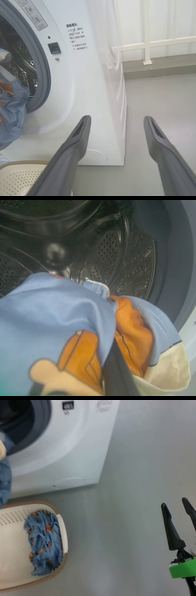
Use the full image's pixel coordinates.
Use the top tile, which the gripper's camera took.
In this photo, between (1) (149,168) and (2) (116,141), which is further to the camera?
(1) (149,168)

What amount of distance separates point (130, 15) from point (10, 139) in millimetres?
1108

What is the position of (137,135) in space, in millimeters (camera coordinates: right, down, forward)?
(190, 181, 618)

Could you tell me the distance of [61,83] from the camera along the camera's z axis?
356 millimetres

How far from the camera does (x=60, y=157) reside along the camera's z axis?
0.071m

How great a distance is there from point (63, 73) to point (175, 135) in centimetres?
53.7

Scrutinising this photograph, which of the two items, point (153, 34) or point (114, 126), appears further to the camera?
point (153, 34)

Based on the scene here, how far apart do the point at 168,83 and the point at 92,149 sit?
77.5cm

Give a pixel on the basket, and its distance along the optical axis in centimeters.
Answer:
[13, 179], 51.6 centimeters

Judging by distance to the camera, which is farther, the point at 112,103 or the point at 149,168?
the point at 149,168

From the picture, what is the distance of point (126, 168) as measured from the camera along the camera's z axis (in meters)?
0.497

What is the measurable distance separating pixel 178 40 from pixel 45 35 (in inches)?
43.25

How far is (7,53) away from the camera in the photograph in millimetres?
341

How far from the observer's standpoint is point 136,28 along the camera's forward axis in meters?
1.081

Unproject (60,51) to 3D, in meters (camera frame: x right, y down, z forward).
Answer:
(-0.079, -0.102, 0.310)

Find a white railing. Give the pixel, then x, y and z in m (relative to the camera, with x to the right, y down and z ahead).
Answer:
(184,38), at (0.682, -0.475, 1.016)

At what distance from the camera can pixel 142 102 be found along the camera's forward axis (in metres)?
0.841

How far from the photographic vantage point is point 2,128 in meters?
0.361

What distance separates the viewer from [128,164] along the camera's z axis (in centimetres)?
50.9
